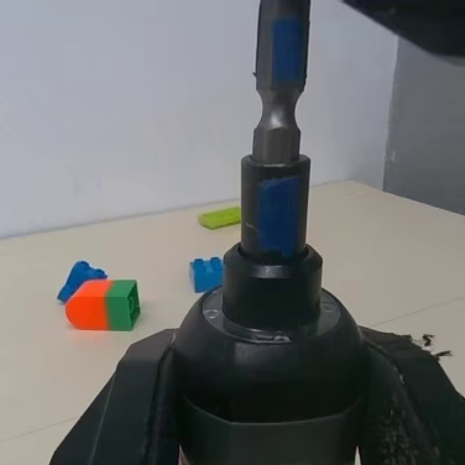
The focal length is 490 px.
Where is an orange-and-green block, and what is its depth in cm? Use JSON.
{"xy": [103, 304], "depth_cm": 36.9}
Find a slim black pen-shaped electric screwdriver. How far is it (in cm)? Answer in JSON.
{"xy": [265, 407], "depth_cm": 7.3}
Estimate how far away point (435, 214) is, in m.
0.62
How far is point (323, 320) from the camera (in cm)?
7.9
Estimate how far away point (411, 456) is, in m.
0.07
